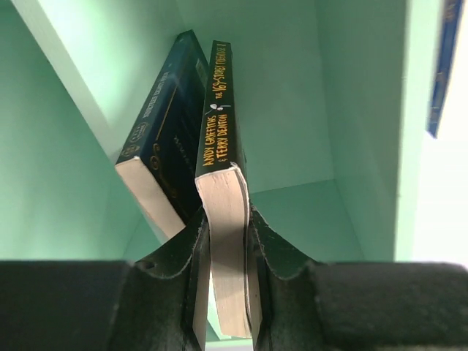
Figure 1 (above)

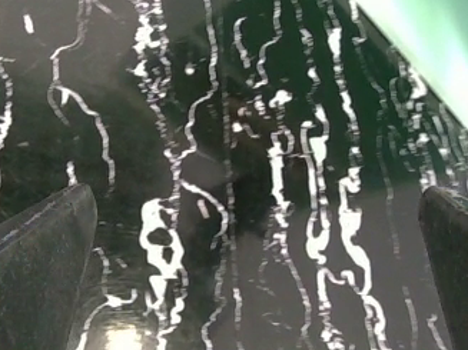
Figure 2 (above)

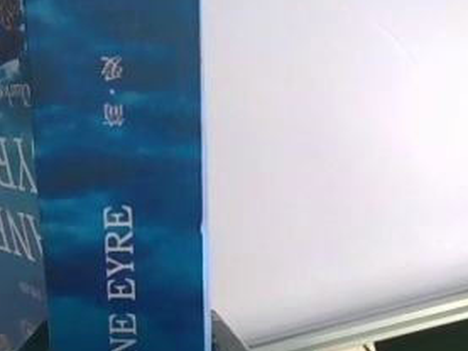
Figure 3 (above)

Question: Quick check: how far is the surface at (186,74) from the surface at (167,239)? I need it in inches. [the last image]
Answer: About 0.9 in, straight-line.

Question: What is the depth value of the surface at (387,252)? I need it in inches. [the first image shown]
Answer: I'd say 8.2 in.

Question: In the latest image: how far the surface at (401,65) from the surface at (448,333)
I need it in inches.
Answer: Around 16.0 in.

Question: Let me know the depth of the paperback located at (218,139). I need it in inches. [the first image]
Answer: Roughly 5.0 in from the viewpoint.

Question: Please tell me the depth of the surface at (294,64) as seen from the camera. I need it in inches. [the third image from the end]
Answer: Somewhere near 12.9 in.

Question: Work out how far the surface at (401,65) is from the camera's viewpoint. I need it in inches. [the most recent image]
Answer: I'd estimate 28.7 in.

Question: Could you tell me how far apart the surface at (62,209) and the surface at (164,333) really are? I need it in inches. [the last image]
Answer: Approximately 0.9 in.

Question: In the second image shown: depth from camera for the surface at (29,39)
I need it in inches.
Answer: About 11.4 in from the camera.

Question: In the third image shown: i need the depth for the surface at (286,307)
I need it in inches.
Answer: Maybe 33.4 in.

